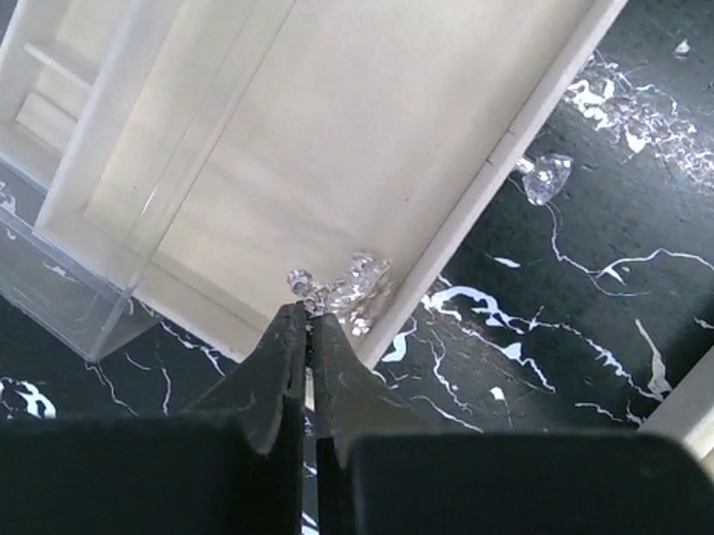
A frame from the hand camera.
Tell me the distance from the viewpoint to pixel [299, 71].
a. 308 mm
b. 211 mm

b.

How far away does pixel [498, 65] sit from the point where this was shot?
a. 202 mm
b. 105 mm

a.

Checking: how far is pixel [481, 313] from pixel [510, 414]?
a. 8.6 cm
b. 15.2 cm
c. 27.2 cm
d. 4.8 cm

d.

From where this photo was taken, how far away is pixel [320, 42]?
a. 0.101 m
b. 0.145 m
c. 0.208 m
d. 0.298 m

c.

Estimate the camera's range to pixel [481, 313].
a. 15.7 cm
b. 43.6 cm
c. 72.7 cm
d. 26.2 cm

d.

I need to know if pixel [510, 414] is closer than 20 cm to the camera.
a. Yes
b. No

b.

